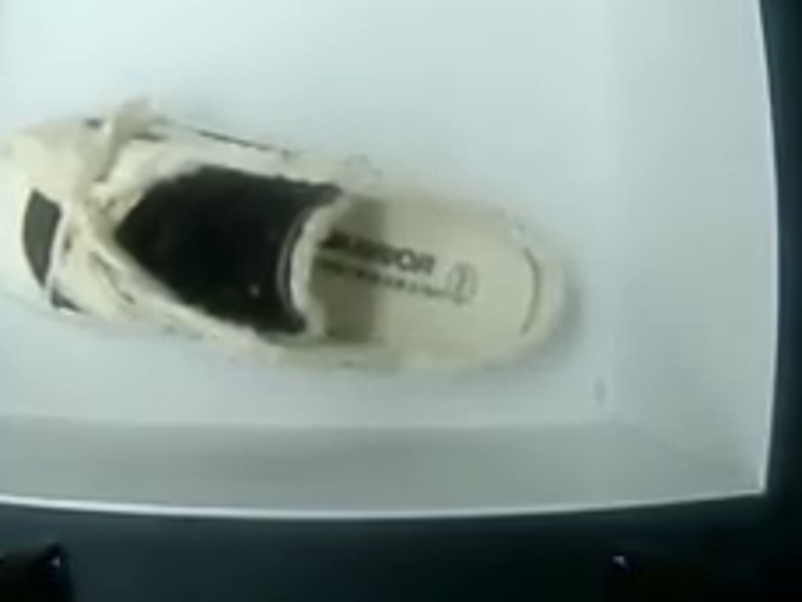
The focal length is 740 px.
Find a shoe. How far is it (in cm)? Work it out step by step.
Position in the image: (145, 222)
Endpoints: (237, 351), (287, 151)
Apparent size = sqrt((287 - 237)^2 + (351 - 151)^2) = 206 px
Physical size: about 7.4 cm
Depth = focal length * physical size / apparent size = 740 * 7.4 / 206 = 26.6 cm
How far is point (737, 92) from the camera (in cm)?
21.9
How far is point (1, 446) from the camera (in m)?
0.276
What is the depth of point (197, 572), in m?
0.345
